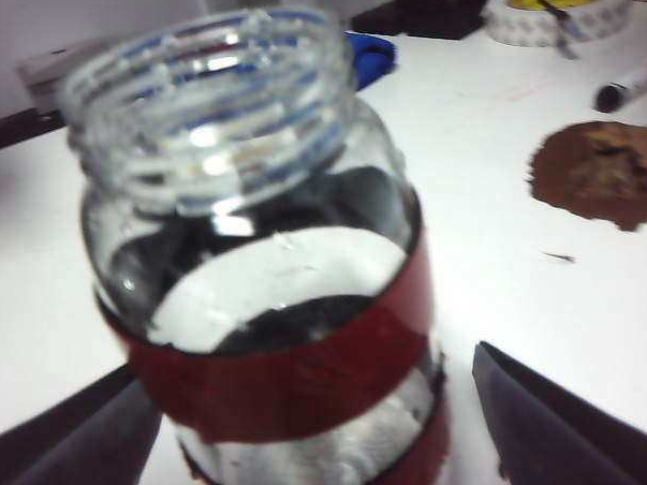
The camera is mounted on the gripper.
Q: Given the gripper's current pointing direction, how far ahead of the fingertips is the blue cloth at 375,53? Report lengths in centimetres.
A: Approx. 37.2cm
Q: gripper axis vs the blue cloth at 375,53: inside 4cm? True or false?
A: False
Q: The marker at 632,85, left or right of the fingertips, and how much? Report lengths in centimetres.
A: 20.1cm right
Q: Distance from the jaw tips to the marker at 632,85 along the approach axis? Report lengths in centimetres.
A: Approx. 24.4cm
